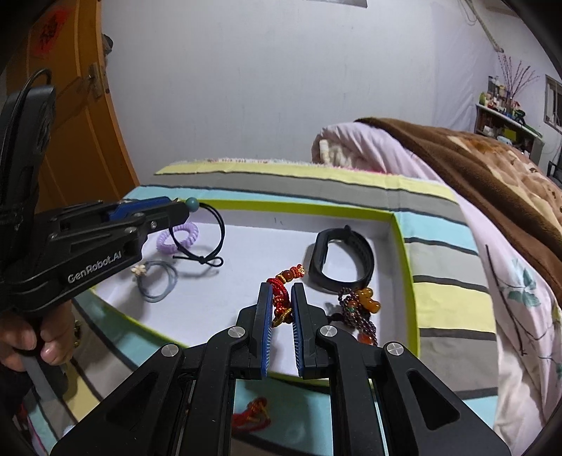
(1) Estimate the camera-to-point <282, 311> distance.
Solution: 113 millimetres
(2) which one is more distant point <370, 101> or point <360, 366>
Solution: point <370, 101>
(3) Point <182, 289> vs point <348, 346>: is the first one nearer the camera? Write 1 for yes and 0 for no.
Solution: 0
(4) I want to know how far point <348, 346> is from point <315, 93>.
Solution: 1306 millimetres
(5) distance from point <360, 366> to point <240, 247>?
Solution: 177 millimetres
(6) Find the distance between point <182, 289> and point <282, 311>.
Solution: 114 millimetres
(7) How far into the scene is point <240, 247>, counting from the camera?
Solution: 216 millimetres
